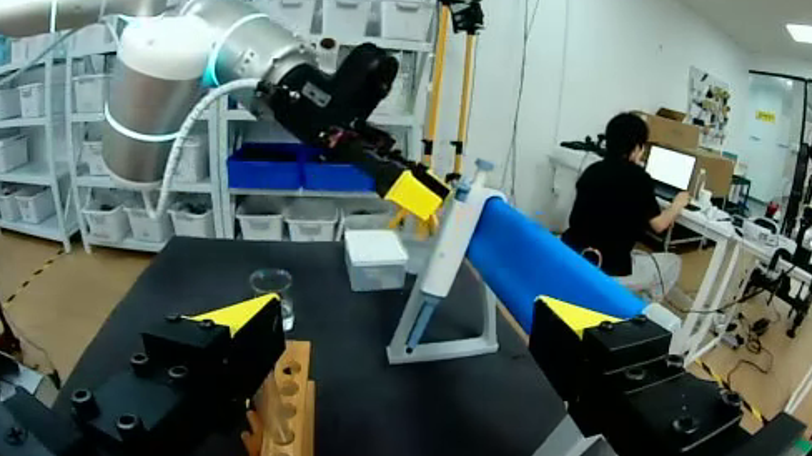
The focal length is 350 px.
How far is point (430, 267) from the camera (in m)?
0.346
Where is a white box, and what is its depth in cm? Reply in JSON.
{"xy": [376, 258], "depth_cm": 61.7}
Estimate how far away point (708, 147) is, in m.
3.244
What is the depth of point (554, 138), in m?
2.770
